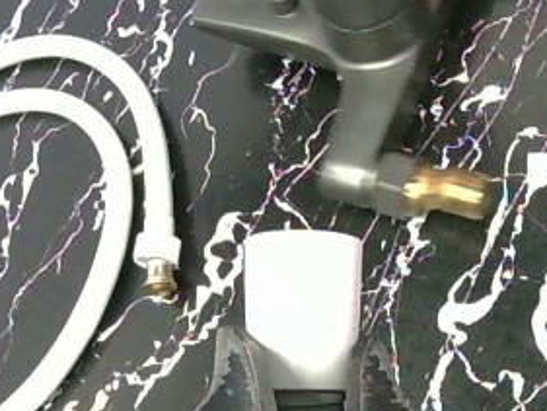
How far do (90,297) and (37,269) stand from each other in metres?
0.06

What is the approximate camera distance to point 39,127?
0.50 m

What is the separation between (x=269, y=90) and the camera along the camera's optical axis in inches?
16.74

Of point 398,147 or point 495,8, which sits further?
point 495,8

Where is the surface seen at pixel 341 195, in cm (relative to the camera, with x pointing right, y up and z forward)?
(3.1, 0.4, 34.3)

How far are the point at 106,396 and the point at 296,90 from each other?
0.19m

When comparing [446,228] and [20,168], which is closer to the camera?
[446,228]

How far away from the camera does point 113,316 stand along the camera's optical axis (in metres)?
0.40

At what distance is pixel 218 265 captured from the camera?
0.39 metres

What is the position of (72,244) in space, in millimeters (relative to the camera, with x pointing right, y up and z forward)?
(-113, -22, 440)

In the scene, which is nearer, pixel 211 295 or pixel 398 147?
pixel 398 147

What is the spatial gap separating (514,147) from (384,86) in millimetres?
66

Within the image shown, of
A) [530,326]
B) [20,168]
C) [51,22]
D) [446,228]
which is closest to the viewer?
[530,326]

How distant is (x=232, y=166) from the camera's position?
1.356 feet

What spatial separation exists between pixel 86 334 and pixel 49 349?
31 mm

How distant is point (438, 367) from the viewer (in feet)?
1.03

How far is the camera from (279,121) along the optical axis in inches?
16.22

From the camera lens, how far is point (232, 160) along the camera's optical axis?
0.41 metres

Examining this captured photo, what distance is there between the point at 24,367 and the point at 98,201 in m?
0.10

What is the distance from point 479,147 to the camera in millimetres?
352

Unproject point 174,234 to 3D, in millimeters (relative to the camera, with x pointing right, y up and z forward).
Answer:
(-52, -16, 409)

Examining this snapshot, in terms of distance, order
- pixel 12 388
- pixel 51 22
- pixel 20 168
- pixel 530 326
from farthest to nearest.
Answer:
pixel 51 22
pixel 20 168
pixel 12 388
pixel 530 326

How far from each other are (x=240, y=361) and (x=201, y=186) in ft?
0.95
